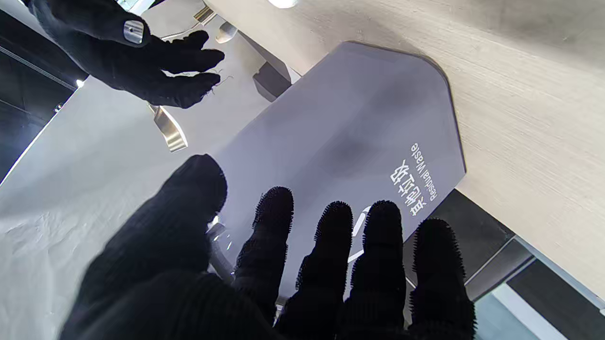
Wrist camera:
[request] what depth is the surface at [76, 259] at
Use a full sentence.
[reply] From the lens, the surface at [76, 259] is about 659 millimetres away.
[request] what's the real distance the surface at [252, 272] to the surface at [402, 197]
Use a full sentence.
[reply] distance from the surface at [252, 272] to the surface at [402, 197] is roughly 204 millimetres
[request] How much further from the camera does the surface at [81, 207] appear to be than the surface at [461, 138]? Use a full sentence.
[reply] The distance from the camera to the surface at [81, 207] minus the distance to the surface at [461, 138] comes out to 483 millimetres.
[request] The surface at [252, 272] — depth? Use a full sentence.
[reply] Measured from the camera, the surface at [252, 272] is 109 millimetres away.
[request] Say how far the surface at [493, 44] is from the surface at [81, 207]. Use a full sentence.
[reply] Between the surface at [493, 44] and the surface at [81, 207], the distance is 996 millimetres.
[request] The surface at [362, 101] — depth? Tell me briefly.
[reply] The surface at [362, 101] is at a depth of 238 millimetres.
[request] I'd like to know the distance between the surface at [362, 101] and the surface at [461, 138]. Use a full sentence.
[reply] The surface at [362, 101] and the surface at [461, 138] are 118 millimetres apart.
